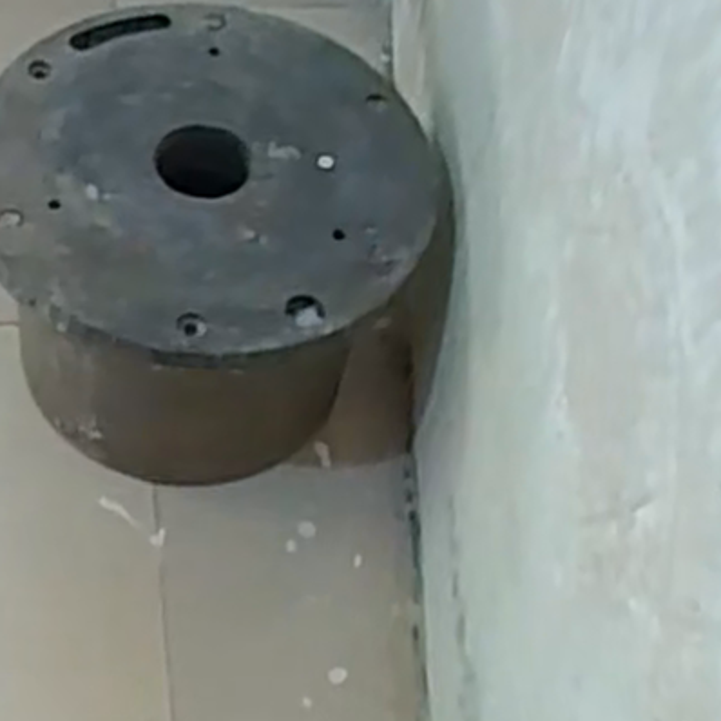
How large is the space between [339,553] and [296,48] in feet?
1.917

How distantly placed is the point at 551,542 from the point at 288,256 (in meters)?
0.466

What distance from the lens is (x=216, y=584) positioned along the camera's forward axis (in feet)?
4.946

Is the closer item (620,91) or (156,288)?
(620,91)

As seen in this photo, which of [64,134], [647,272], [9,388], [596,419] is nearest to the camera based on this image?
[647,272]

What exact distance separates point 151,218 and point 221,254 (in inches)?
3.23

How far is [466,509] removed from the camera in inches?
51.35

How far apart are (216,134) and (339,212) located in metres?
0.163

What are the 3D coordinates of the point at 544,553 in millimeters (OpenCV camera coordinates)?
(131, 138, 1008)

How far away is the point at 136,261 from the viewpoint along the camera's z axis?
1.312 m

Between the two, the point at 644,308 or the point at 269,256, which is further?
the point at 269,256

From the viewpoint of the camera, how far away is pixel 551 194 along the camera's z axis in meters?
1.110

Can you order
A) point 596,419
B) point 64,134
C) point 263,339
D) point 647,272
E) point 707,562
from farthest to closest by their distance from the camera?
point 64,134 > point 263,339 > point 596,419 > point 647,272 > point 707,562

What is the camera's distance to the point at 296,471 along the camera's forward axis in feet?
5.217

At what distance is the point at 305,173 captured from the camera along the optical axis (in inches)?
55.03

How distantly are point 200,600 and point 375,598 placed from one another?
193 mm

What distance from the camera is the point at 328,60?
1.537 m

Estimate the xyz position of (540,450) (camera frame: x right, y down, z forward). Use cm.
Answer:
(13.7, 6.7, 106.4)

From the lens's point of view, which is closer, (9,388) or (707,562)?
(707,562)

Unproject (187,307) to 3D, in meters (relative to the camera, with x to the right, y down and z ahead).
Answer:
(-0.170, -0.053, 1.298)

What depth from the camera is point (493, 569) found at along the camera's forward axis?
121.0 centimetres

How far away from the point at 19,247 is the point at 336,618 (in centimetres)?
53.2

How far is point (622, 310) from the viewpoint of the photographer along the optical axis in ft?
2.997
